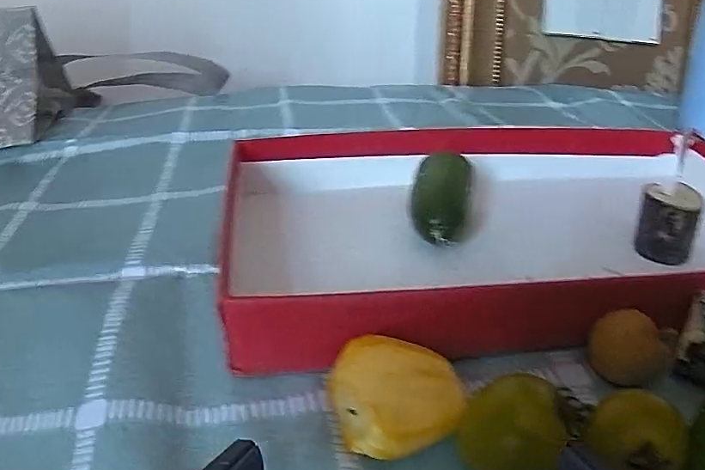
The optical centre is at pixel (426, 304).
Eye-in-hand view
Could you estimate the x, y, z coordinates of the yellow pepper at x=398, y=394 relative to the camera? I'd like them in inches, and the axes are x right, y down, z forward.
(-0.2, 1.1, 7.6)

